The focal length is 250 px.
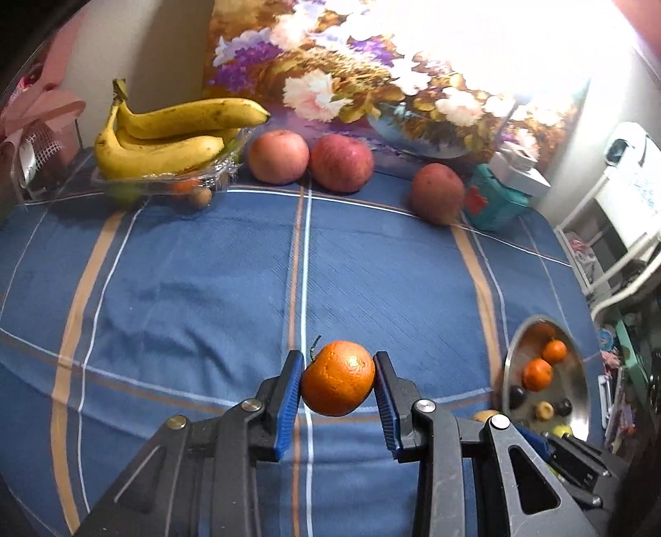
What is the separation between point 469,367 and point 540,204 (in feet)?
1.881

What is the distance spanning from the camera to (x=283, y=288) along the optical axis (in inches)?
8.61

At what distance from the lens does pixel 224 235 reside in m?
0.231

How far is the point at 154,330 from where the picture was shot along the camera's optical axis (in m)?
0.170

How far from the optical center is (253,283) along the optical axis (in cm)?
21.4

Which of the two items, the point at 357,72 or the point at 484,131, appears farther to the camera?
the point at 484,131

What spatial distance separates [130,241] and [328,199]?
0.233 m

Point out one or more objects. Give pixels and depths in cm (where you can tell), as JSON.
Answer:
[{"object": "teal box", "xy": [493, 206], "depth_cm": 30.7}, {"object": "tangerine", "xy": [338, 378], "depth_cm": 9.8}, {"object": "blue checked cloth", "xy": [206, 281], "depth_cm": 20.4}, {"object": "clear plastic tray", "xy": [223, 174]}]

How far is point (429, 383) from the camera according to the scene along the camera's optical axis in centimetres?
20.5

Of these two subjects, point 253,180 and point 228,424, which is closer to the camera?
point 228,424

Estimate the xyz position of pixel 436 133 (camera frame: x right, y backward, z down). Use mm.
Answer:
(148, -298, -229)

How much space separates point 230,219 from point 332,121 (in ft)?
0.623

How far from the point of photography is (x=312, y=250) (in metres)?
0.245

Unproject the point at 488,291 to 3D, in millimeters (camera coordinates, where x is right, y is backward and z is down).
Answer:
(190, -272, 2)

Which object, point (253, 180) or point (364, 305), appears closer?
point (364, 305)

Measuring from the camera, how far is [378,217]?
29.2 centimetres

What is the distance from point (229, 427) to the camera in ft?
0.209

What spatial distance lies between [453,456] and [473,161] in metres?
0.425
